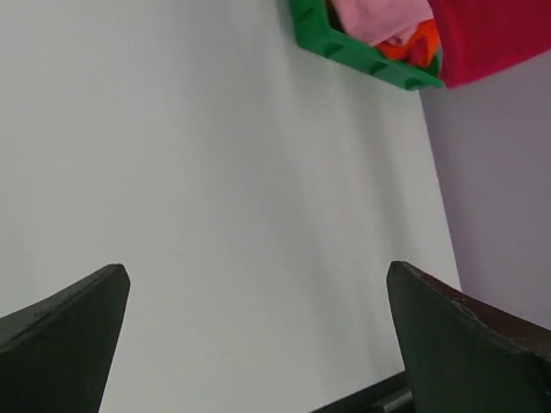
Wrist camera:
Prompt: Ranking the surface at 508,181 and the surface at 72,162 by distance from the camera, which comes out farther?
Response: The surface at 508,181

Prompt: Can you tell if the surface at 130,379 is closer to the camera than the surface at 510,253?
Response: Yes

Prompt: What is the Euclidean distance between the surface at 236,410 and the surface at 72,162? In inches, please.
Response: 10.9 in

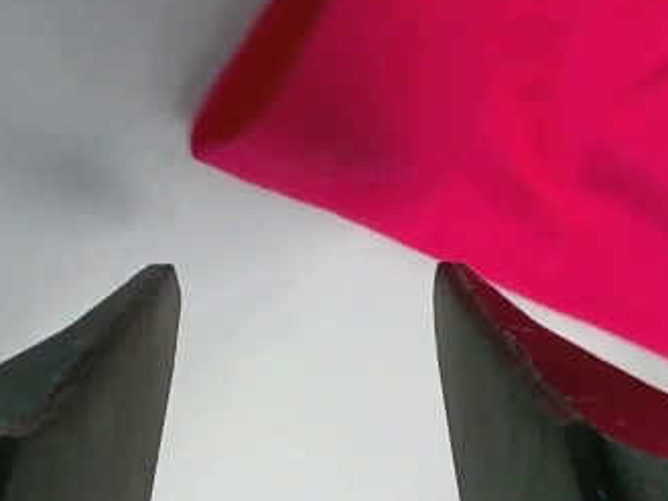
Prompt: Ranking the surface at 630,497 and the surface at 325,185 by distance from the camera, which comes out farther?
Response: The surface at 325,185

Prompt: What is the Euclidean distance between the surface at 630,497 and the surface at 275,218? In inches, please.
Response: 4.7 in

